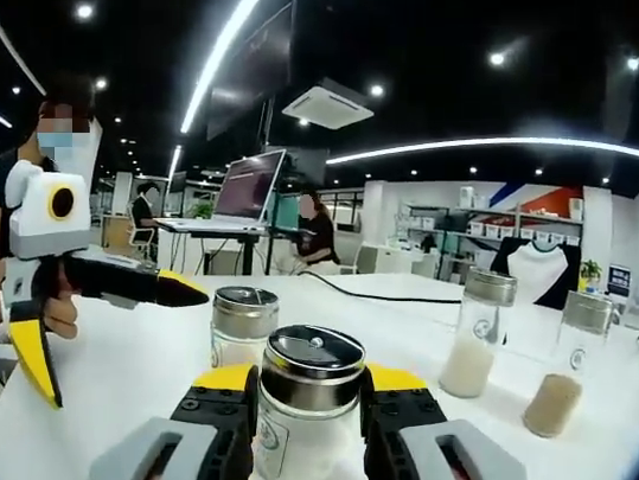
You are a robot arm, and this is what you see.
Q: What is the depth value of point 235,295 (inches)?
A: Approximately 6.0 inches.
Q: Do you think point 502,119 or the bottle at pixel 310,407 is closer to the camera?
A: The bottle at pixel 310,407, it seems.
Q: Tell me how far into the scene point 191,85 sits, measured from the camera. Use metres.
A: Approximately 2.922 metres.
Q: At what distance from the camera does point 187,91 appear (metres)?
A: It's roughly 3.065 metres from the lens.
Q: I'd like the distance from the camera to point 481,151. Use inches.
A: 153.9 inches, roughly.
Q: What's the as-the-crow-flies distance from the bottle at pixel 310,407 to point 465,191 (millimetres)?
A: ~5492 millimetres
